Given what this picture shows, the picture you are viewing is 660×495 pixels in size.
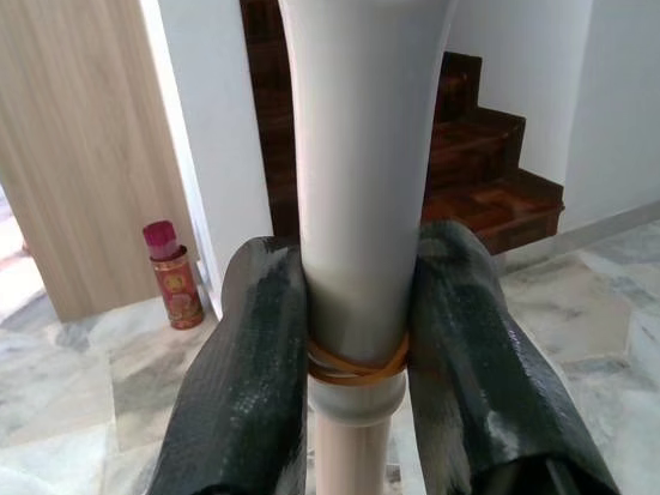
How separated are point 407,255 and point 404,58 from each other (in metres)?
0.032

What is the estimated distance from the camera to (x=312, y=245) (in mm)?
79

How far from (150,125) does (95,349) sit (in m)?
0.617

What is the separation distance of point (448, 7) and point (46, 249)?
4.851 ft

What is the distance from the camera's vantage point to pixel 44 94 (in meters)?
1.151

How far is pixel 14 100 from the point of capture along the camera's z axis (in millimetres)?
1133

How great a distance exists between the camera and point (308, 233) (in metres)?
0.079

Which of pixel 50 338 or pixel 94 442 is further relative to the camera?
pixel 50 338

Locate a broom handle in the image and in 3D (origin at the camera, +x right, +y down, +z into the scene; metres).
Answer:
(340, 187), at (0.002, -0.009, 0.071)

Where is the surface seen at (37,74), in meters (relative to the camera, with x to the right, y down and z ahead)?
(-0.691, -0.408, 1.126)

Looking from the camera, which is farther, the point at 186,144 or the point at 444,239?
the point at 186,144

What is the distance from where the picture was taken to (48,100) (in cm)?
115.9

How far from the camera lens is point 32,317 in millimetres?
1463

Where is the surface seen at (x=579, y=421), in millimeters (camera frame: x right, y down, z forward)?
(32, 23, 65)

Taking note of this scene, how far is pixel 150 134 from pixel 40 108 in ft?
0.851

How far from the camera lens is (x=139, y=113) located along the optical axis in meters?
1.250

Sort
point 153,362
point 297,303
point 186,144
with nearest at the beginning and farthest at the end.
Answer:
point 297,303 < point 186,144 < point 153,362

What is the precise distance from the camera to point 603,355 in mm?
1133
